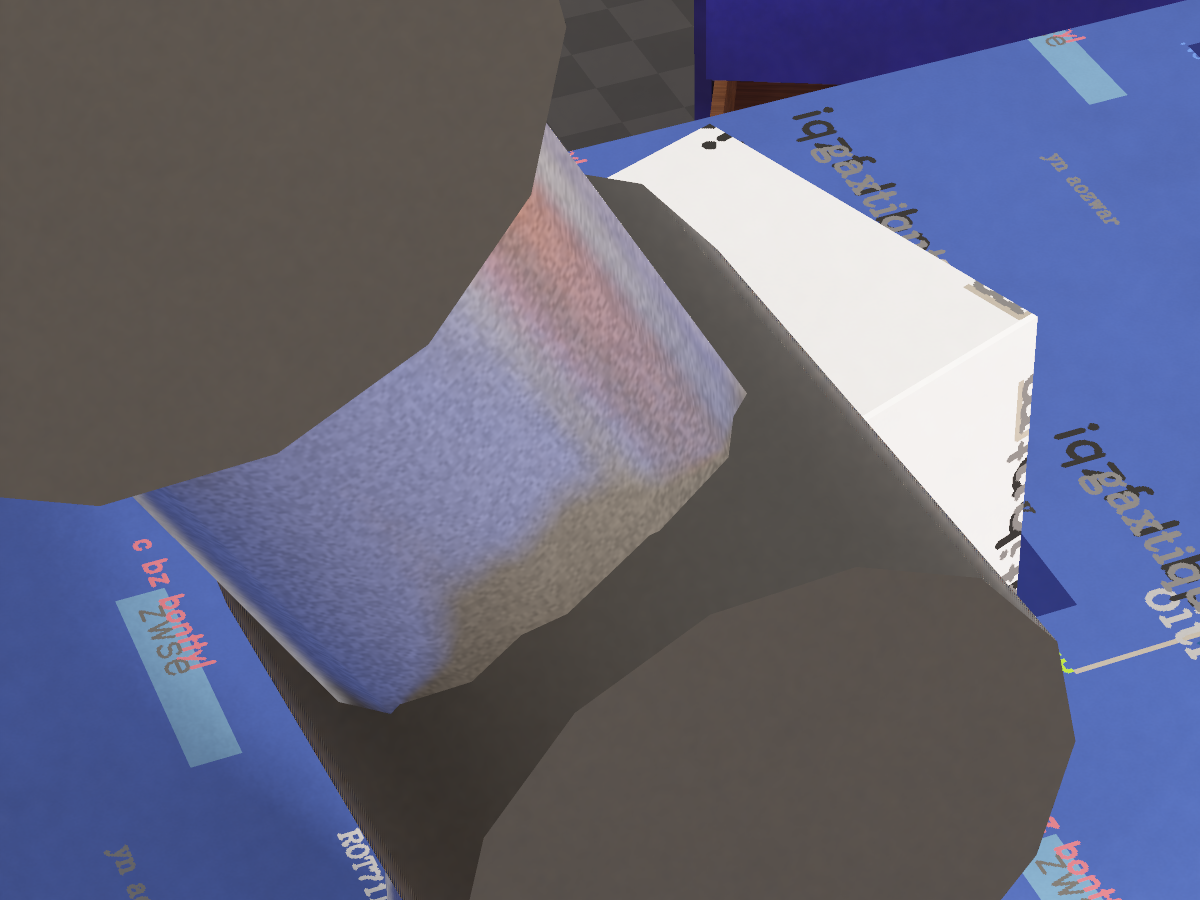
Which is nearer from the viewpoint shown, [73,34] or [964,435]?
[73,34]

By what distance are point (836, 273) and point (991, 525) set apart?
0.199 ft

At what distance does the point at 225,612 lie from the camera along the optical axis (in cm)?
83.4

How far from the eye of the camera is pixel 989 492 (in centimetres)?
68.7

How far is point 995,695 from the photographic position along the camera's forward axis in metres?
0.521

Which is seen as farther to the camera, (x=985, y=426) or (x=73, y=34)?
(x=985, y=426)

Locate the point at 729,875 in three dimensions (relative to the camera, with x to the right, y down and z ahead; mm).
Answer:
(19, 63, 517)

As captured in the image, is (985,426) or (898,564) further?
(985,426)

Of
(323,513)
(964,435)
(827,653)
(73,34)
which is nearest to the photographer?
(73,34)

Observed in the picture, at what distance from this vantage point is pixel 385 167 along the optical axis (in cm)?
41.3

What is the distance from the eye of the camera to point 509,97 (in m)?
0.415

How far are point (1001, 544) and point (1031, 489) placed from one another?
0.547 feet

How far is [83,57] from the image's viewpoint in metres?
0.386

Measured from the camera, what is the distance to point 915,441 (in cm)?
66.0

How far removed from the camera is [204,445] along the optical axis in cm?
42.5

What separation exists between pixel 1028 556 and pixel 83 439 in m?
0.460

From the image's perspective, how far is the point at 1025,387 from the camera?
0.678m

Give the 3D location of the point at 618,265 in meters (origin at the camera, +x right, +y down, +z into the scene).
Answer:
(0.003, -0.026, 0.490)

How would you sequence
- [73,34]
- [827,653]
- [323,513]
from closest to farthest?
[73,34], [323,513], [827,653]

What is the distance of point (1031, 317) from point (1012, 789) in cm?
15.5

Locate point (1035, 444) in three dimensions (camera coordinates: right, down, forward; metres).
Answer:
(0.110, -0.001, 0.878)

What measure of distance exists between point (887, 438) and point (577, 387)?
184 millimetres
